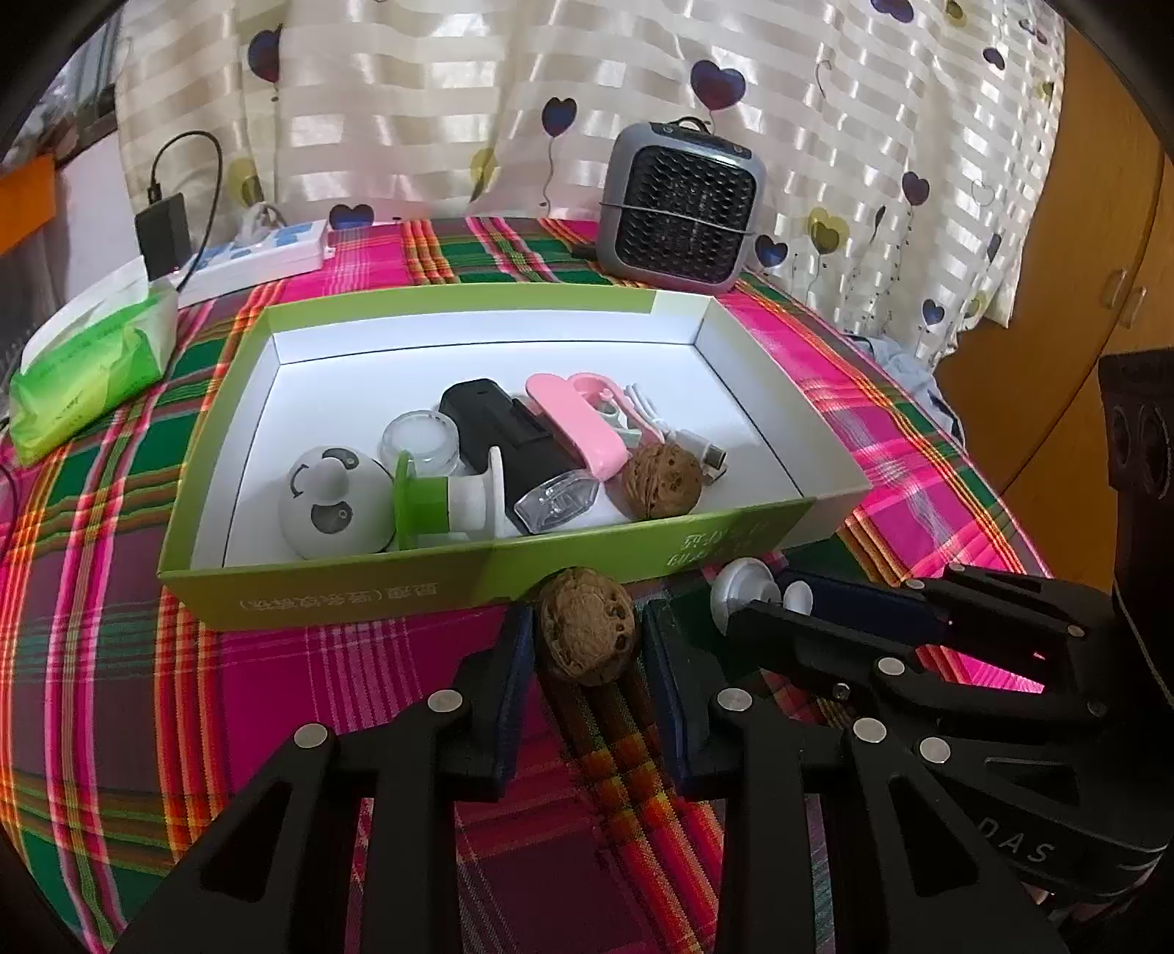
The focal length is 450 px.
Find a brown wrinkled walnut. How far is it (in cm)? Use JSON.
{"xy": [585, 610], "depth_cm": 10.8}
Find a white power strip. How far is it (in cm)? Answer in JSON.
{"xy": [295, 249], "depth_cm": 25.2}
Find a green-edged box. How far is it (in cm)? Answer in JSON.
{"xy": [323, 369], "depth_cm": 18.7}
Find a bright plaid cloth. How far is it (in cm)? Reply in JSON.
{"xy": [617, 879], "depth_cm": 8.5}
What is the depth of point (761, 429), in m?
0.213
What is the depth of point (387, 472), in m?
0.138
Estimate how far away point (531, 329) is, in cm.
22.0
